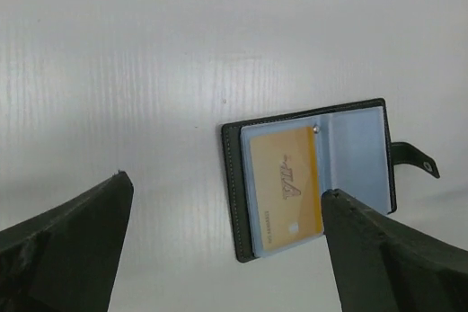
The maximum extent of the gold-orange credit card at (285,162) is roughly 0.09 m.
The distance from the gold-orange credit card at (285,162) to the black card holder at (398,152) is 0.13 m.
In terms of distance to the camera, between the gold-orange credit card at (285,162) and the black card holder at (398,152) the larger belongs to the black card holder.
